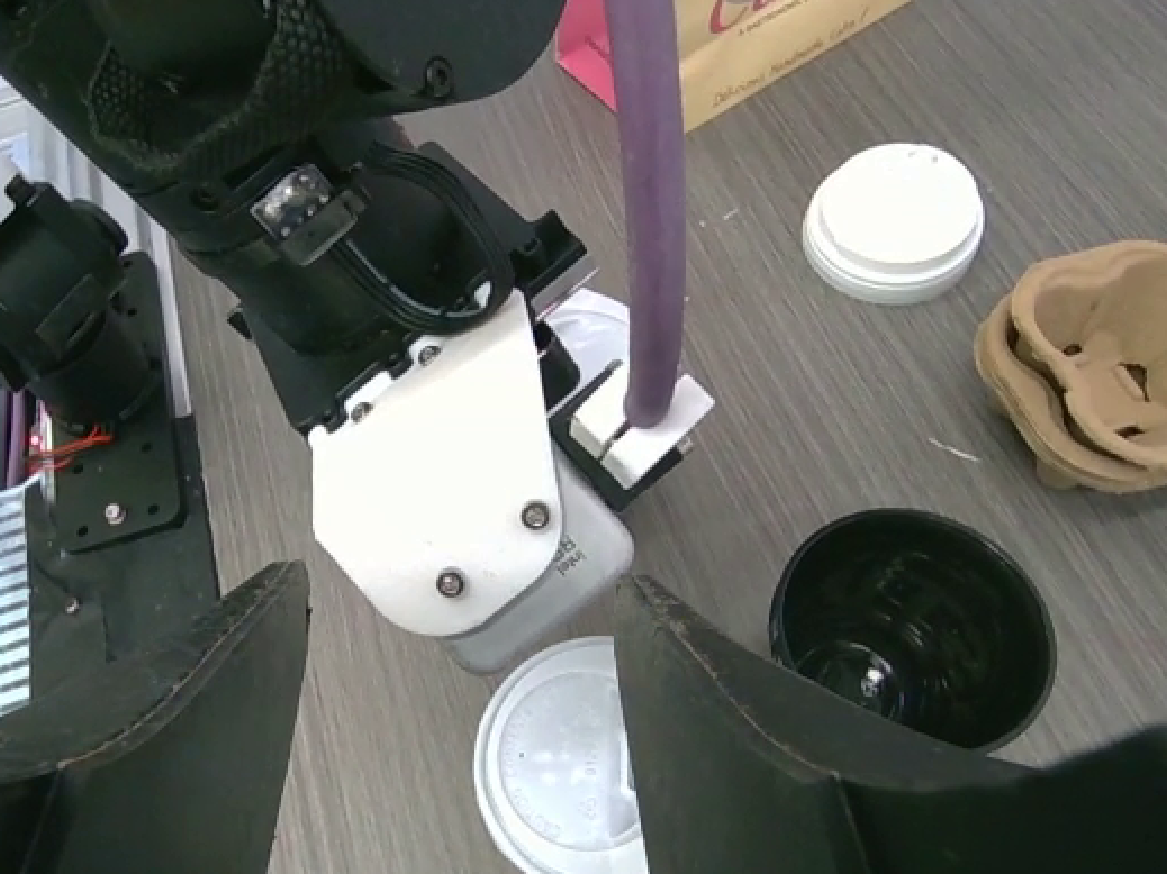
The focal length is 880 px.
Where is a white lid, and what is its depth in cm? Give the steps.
Position in the image: (898, 219)
Endpoints: (893, 144), (893, 304)
Size in pixels = 304 - 144 = 160 px
Physical size ≈ 9.0 cm
Depth = focal length * physical size / size in pixels = 880 * 9.0 / 160 = 49.5 cm
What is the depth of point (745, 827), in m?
0.080
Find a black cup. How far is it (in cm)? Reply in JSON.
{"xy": [902, 612], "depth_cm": 35.0}
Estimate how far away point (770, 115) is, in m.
0.547
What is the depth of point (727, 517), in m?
0.433
